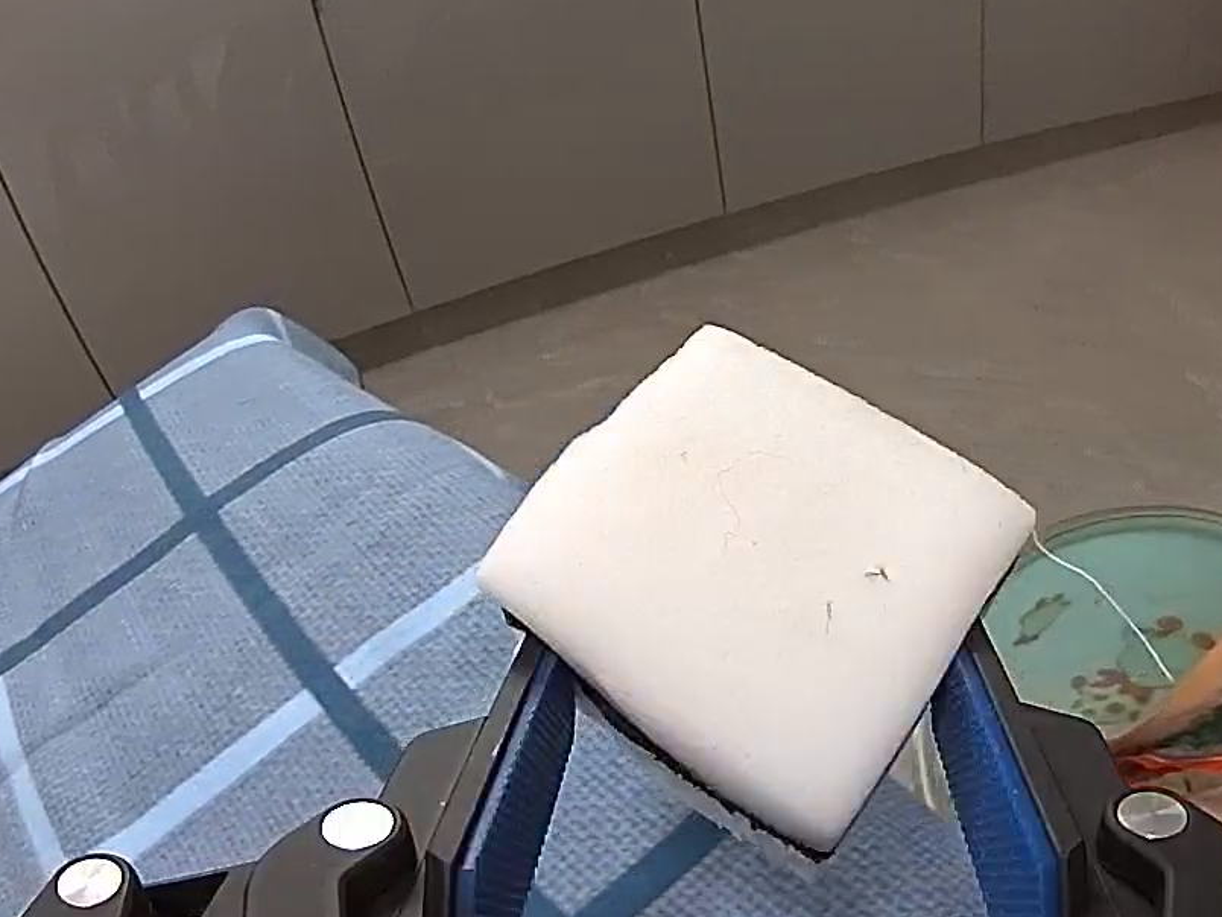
Let me know whether the white sponge at (757, 561) exceeds 5 inches in width. no
What depth would a depth sensor at the camera report for the grey cabinet run at (132, 32)? Tell me briefly. From the viewpoint of this photo, the grey cabinet run at (132, 32) is 31.0 inches away.
